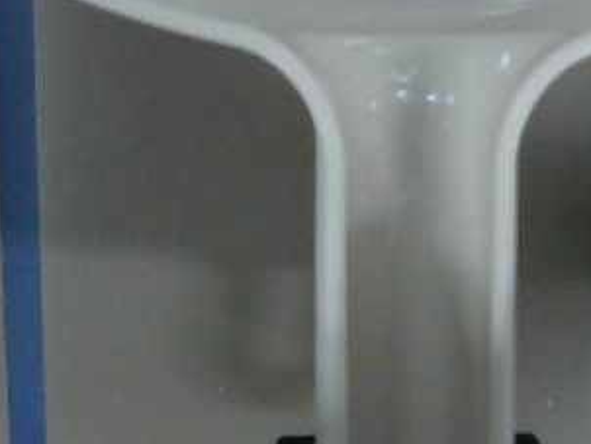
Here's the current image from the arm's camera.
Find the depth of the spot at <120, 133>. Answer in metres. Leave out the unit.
0.229
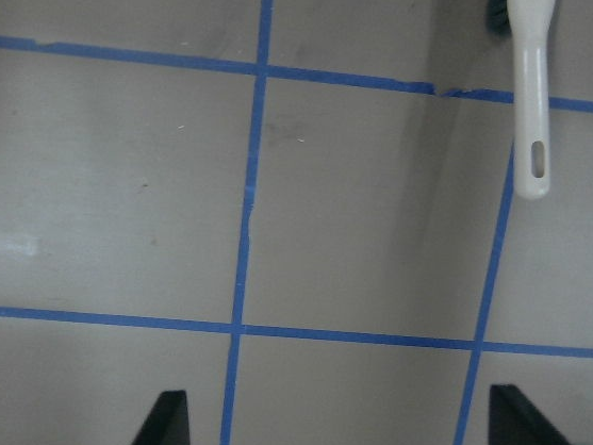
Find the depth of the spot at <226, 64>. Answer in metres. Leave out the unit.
0.423
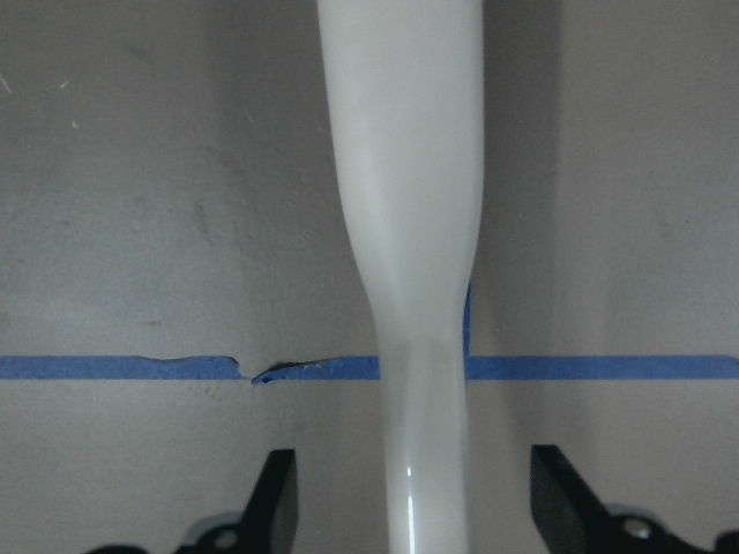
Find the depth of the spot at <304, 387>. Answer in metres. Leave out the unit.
0.210
